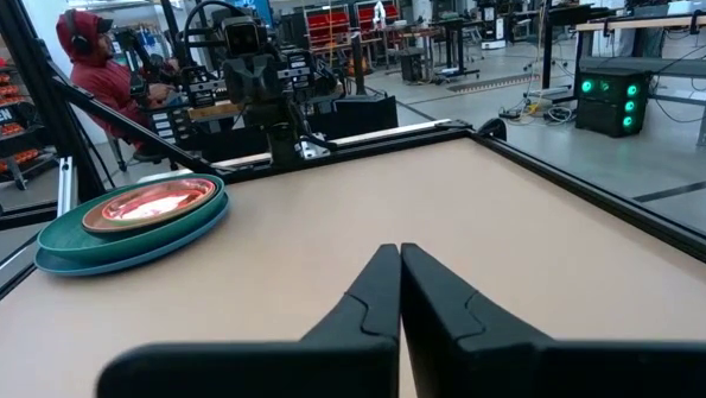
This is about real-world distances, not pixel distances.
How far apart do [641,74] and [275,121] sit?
3.222m

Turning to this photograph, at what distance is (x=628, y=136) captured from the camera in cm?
295.0

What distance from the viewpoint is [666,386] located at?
0.117ft

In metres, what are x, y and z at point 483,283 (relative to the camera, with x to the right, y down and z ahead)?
(0.123, 0.079, 0.361)

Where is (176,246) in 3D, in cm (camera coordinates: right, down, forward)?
(-22.5, 6.0, 49.4)

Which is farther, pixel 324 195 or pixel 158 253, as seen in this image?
pixel 324 195

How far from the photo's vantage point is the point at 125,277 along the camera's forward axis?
46.4 centimetres

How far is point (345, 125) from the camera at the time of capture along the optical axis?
2.080 meters

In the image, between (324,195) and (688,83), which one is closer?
(324,195)

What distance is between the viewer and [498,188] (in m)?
0.542

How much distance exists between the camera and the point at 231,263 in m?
0.460

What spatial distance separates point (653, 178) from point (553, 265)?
8.073 ft

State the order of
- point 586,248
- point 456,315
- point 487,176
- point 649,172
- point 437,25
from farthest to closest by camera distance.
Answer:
point 437,25
point 649,172
point 487,176
point 586,248
point 456,315

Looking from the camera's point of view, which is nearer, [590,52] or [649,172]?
[649,172]

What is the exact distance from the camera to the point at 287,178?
0.700 metres

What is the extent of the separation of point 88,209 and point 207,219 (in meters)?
0.207

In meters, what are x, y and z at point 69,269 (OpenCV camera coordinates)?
(-0.345, 0.085, 0.470)

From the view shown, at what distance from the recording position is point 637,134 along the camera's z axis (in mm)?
2909

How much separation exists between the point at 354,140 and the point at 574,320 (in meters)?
0.573

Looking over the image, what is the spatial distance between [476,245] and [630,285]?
143 millimetres

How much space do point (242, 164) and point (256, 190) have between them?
0.136 m

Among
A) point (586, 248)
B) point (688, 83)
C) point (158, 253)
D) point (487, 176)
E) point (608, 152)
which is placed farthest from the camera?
point (688, 83)

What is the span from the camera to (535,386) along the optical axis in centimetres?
3.8
